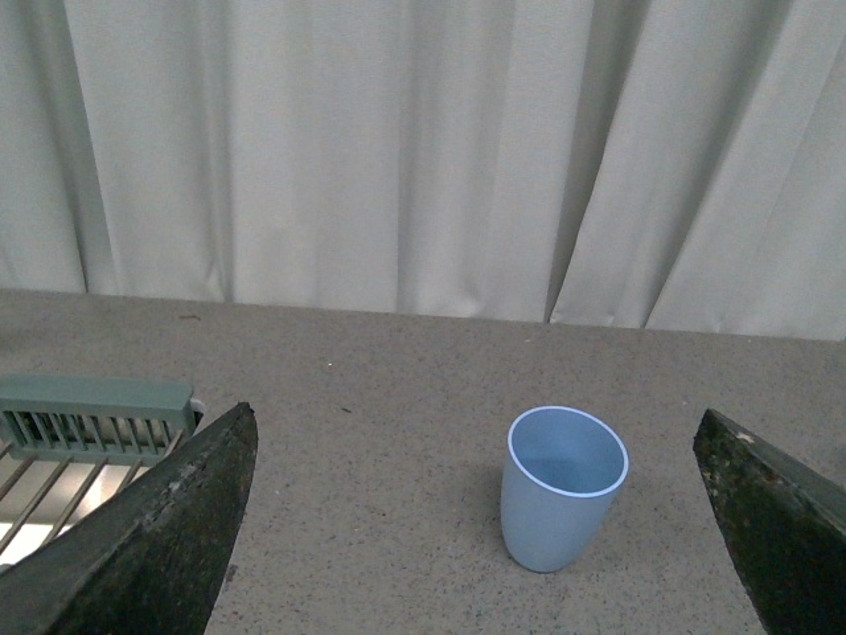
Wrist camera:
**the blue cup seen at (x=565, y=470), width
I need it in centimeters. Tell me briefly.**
The blue cup seen at (x=565, y=470) is roughly 6.8 cm across.

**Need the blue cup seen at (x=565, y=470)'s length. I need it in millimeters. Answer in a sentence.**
The longest visible dimension of the blue cup seen at (x=565, y=470) is 115 mm.

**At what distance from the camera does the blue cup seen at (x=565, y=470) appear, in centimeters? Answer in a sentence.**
Relative to the camera, the blue cup seen at (x=565, y=470) sits at a depth of 39.7 cm.

